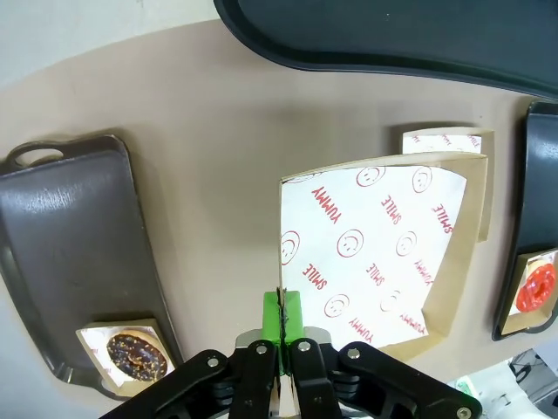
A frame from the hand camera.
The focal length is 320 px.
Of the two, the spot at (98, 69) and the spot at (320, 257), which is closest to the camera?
the spot at (320, 257)
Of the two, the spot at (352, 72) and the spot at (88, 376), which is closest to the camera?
the spot at (352, 72)
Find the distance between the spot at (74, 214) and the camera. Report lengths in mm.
339 millimetres
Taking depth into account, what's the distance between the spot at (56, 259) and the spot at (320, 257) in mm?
386 millimetres
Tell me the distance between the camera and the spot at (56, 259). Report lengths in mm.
357 millimetres
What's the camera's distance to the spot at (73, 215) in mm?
339 millimetres
